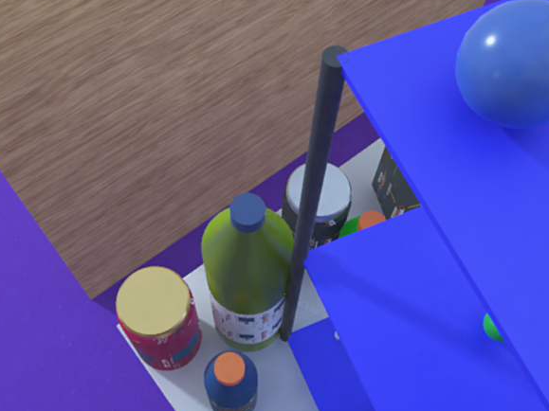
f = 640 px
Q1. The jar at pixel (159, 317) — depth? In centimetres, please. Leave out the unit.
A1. 65.0

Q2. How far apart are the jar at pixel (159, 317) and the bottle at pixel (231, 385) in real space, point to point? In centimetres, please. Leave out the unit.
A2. 10.0

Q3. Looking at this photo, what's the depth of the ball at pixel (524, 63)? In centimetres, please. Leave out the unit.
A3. 26.1

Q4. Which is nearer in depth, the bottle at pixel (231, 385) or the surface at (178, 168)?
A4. bottle at pixel (231, 385)

